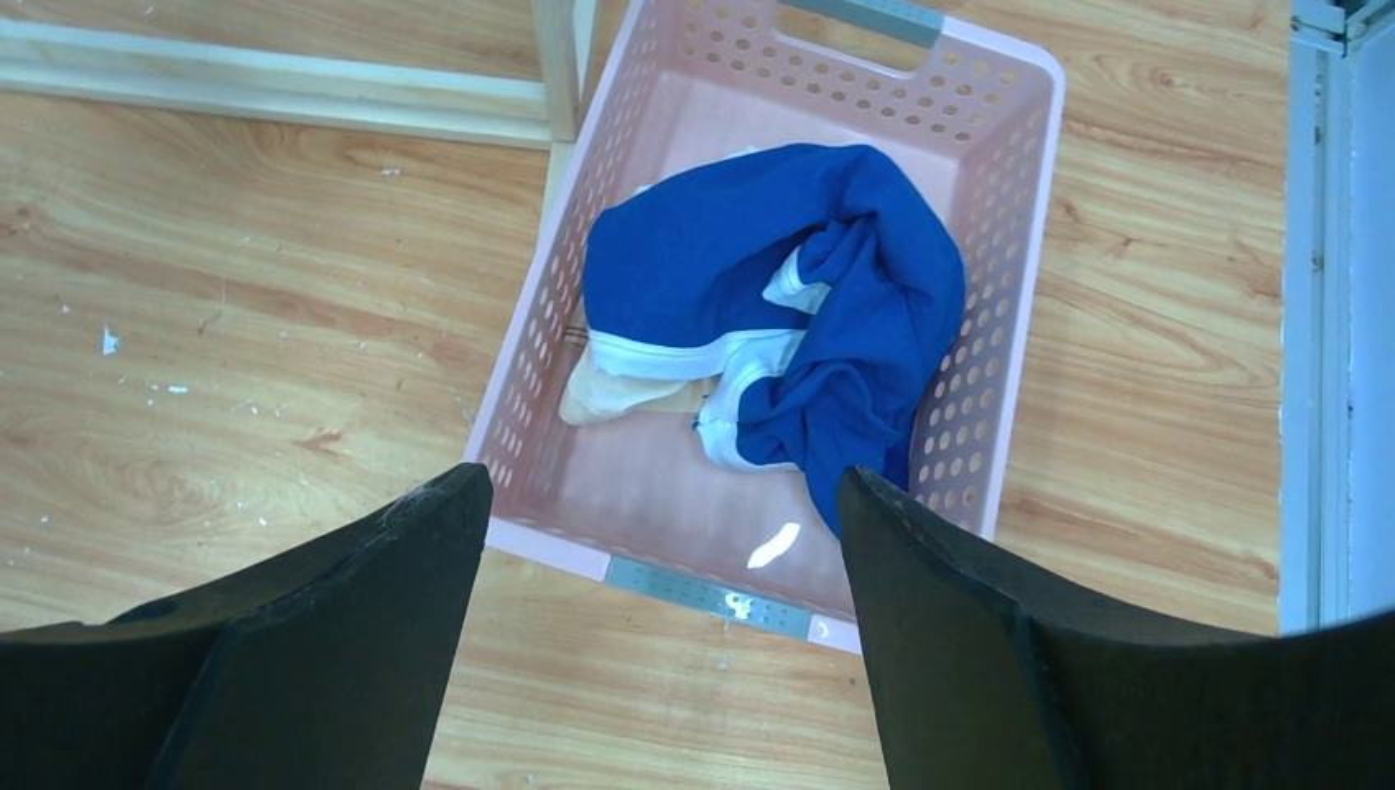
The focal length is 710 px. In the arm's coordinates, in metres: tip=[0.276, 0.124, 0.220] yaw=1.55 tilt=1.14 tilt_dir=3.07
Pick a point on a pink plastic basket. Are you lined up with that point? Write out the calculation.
Pink plastic basket: at (617, 506)
Going straight down, the gripper lands at: (638, 541)
Error right in the picture ≈ -0.010 m
Error up in the picture ≈ 0.017 m
Picture right, in the arm's axes = (cos(yaw), sin(yaw)) = (cos(1.55), sin(1.55)) = (0.021, 1.000)
Picture up, in the arm's axes = (-sin(yaw), cos(yaw)) = (-1.000, 0.021)
Move = error right · picture right + error up · picture up = -0.010 · (0.021, 1.000) + 0.017 · (-1.000, 0.021) = (-0.017, -0.010) m
Target = tip + move = (0.276, 0.124) + (-0.017, -0.010) = (0.259, 0.114) m
Length of the move = √((-0.017)² + (-0.010)²) = 0.01972 m
Lined up (within 0.02 m)? 0.01972 < 0.02, so yes
